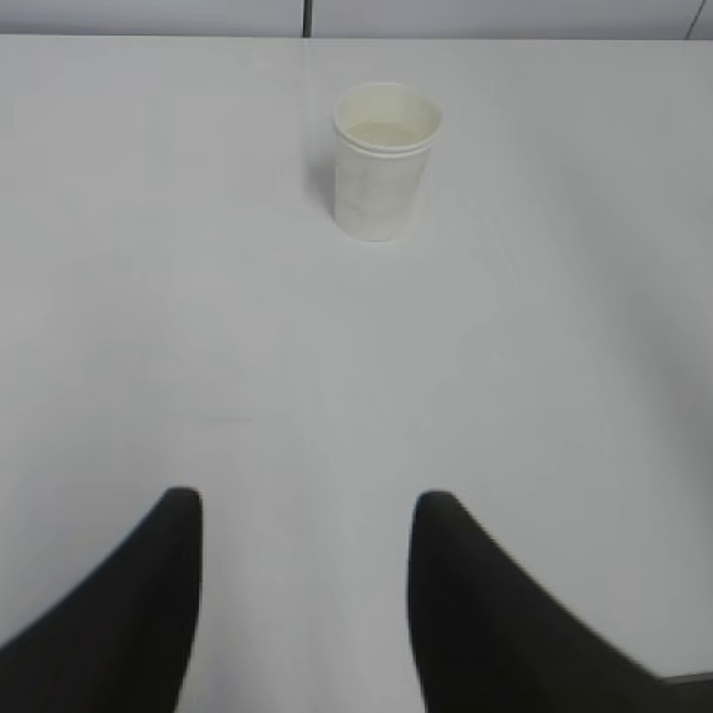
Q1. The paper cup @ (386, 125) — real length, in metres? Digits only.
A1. 0.10

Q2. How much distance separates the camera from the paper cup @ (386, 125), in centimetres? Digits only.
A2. 49

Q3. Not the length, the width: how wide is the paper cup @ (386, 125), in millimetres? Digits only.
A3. 56

